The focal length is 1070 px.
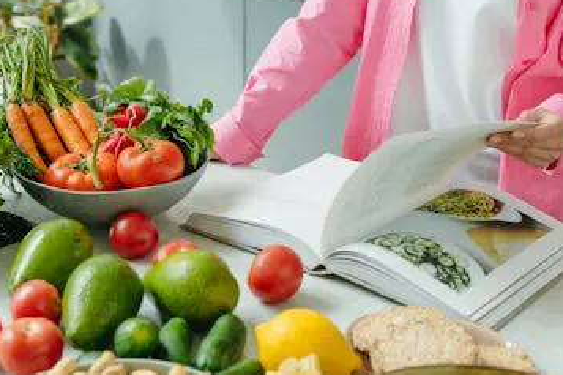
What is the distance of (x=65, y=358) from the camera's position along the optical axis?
3.14ft

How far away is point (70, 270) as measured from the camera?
3.69ft

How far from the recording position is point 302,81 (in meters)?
1.60

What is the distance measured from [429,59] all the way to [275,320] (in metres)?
0.70

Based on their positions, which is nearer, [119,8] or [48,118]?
[48,118]

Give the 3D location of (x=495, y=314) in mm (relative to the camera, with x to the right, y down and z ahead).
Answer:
(223, 132, 1107)

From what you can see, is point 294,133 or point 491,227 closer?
point 491,227

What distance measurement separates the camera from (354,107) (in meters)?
1.67

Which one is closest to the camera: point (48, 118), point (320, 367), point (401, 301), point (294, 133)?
point (320, 367)

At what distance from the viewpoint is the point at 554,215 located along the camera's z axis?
1576 mm

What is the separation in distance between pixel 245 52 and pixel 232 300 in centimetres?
161

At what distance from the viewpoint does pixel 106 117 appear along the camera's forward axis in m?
1.36

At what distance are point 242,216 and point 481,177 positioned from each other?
17.6 inches

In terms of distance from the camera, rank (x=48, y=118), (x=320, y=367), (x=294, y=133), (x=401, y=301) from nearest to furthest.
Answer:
(x=320, y=367)
(x=401, y=301)
(x=48, y=118)
(x=294, y=133)

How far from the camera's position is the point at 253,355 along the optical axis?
105 centimetres

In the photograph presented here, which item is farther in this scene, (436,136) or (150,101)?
(150,101)

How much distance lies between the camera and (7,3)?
2985 millimetres

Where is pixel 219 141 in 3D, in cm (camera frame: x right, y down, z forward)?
(-9, -7, 153)

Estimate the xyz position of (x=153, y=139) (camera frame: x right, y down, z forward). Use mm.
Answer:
(-156, -59, 1313)

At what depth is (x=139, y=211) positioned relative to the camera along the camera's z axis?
4.16 ft

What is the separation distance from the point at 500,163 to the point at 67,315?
2.46 ft

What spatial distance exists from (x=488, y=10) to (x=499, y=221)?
0.38 metres

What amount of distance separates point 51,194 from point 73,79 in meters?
0.24
